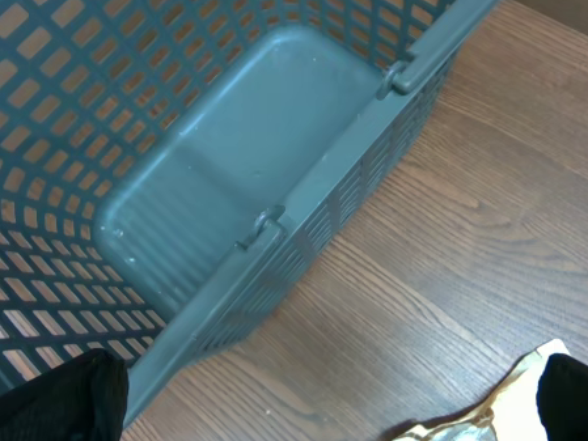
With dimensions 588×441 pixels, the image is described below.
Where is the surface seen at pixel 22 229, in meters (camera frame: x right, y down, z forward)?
(-0.242, 0.008, 0.396)

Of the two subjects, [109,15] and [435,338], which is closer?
[109,15]

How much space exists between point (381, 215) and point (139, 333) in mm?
274

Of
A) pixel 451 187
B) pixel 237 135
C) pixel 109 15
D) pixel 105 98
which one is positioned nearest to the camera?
pixel 109 15

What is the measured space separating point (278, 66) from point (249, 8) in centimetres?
7.1

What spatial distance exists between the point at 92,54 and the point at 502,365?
0.48 m

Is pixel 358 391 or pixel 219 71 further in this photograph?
pixel 219 71

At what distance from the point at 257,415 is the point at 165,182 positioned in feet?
0.92

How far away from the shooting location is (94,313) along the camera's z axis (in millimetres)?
354

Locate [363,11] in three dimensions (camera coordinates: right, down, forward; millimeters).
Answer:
(71, -212, 427)

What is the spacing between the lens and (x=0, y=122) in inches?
14.28

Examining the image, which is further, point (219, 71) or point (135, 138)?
point (219, 71)

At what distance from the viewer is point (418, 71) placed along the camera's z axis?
0.677 ft

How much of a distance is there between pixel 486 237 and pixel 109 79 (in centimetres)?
41.3

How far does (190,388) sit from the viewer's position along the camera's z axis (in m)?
0.46

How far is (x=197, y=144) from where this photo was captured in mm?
518

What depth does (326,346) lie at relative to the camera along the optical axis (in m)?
0.45

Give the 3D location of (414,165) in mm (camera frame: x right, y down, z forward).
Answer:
(140, -64, 485)

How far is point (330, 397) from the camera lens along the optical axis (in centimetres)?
43.3

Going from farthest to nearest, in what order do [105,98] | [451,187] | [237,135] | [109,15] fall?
[237,135]
[451,187]
[105,98]
[109,15]

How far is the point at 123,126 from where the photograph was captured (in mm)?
459

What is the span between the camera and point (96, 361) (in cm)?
9.2

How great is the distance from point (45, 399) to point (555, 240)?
48.3 centimetres
